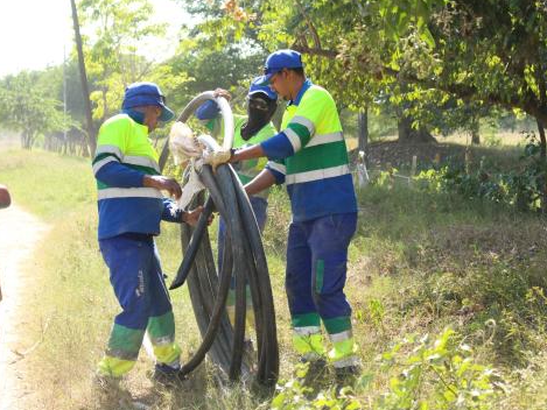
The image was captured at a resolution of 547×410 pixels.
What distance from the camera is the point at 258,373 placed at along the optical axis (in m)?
4.88

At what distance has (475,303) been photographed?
6.54 m

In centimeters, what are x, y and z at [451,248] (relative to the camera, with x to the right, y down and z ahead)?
(184, 45, 830)

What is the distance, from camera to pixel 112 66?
93.1 feet

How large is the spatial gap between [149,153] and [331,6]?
3982mm

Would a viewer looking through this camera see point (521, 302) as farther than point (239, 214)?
Yes

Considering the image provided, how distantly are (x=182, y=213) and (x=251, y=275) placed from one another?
115 centimetres

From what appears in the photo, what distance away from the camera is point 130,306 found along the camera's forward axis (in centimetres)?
542

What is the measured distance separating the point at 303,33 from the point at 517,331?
20.1 feet

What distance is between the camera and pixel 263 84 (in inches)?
233

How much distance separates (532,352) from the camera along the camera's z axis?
4.80 m

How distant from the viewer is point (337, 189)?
5192 mm

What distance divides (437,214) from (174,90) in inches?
951

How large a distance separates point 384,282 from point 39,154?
39.9 metres

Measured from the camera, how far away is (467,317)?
20.9 feet

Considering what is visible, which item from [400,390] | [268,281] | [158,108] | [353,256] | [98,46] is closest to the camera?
[400,390]

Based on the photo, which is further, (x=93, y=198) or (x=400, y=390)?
(x=93, y=198)

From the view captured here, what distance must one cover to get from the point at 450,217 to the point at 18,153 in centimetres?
3694

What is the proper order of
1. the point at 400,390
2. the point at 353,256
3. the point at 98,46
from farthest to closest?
1. the point at 98,46
2. the point at 353,256
3. the point at 400,390

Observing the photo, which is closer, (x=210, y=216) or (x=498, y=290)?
(x=210, y=216)

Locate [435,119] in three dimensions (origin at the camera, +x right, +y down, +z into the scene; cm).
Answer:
(290, -153, 1441)

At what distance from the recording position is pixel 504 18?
28.0ft

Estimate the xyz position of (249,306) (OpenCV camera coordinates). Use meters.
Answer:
(-0.19, 0.79, 6.32)
